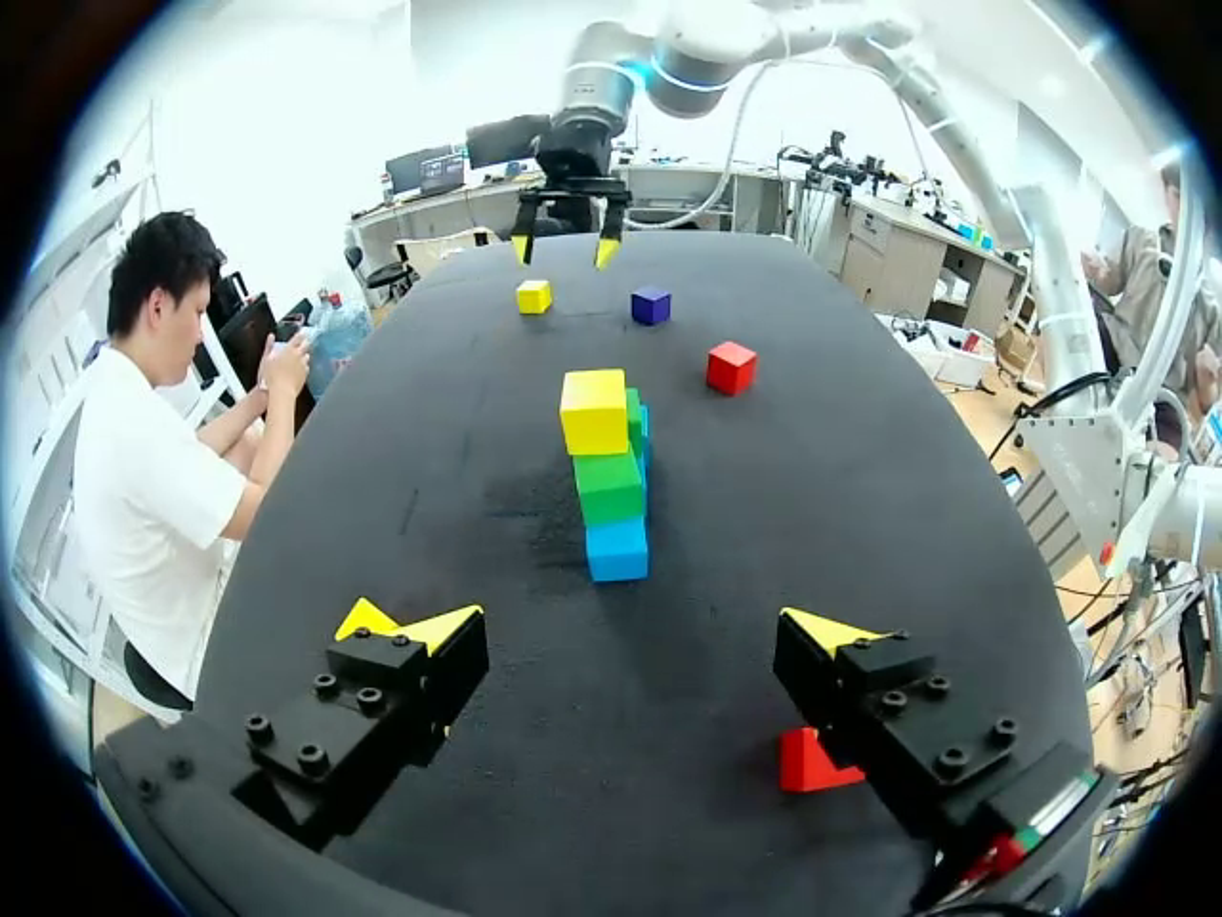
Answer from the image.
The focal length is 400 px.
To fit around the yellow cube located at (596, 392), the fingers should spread 3.1 cm.
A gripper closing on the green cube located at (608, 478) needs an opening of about 3.0 cm.
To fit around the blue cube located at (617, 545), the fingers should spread 3.0 cm.
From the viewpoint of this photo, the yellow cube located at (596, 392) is 18.9 cm away.
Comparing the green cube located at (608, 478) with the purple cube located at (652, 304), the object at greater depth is the purple cube.
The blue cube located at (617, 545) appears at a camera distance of 20.2 cm.
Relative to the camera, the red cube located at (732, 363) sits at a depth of 30.7 cm.
